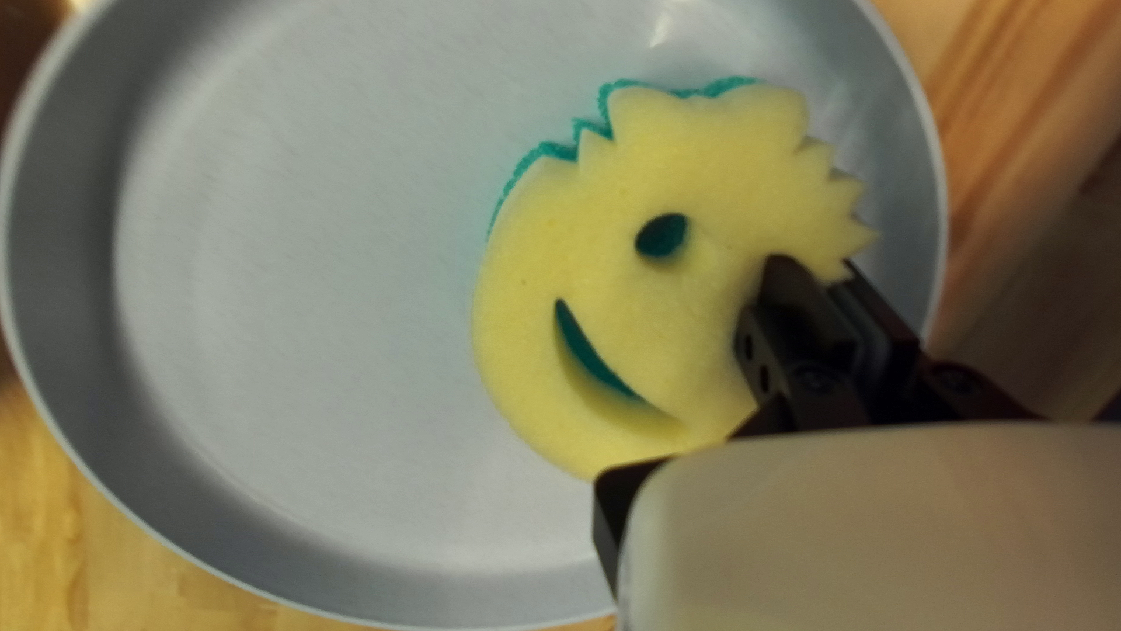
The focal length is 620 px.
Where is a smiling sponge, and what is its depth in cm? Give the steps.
Location: (648, 213)
Endpoints: (527, 442), (776, 87)
Span in pixels = √((776 − 527)² + (442 − 87)²) = 434 px
Physical span ≈ 10.2 cm
Depth = focal length × physical span ÷ span in pixels = 620 × 10.2 ÷ 434 = 14.6 cm
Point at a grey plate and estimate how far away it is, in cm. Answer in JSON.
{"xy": [266, 145], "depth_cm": 15.8}
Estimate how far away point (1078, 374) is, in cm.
23.5
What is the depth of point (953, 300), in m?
0.211
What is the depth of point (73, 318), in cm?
16.6
